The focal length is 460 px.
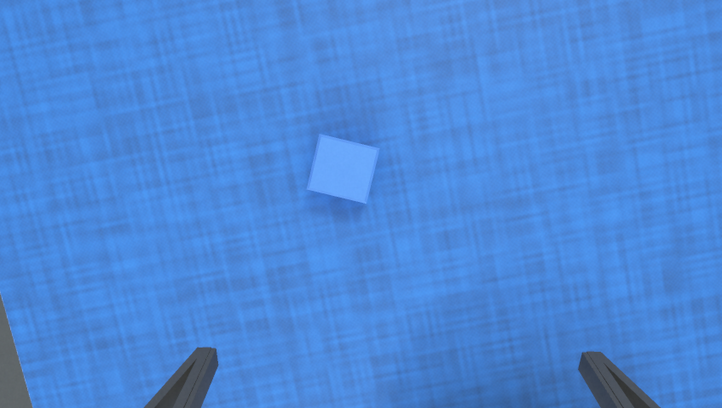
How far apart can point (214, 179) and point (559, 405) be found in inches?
7.52

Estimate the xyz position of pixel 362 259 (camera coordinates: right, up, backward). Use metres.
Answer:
(0.001, -0.025, -0.210)

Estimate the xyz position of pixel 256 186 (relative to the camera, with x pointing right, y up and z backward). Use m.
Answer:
(-0.047, 0.008, -0.207)

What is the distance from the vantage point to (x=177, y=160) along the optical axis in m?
0.21

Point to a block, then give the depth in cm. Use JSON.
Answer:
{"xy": [343, 169], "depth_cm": 19.3}

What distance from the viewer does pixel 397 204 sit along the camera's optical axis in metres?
0.21

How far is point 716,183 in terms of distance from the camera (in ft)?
0.68

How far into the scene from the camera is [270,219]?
0.683ft

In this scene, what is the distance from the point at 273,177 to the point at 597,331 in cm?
16.5

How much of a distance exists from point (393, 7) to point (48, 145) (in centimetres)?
16.4

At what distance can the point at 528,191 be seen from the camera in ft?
0.68

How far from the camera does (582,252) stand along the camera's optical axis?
0.687 ft

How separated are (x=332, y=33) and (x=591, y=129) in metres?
0.12

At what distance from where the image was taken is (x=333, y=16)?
0.20 meters

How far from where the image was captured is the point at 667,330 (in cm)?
21.3
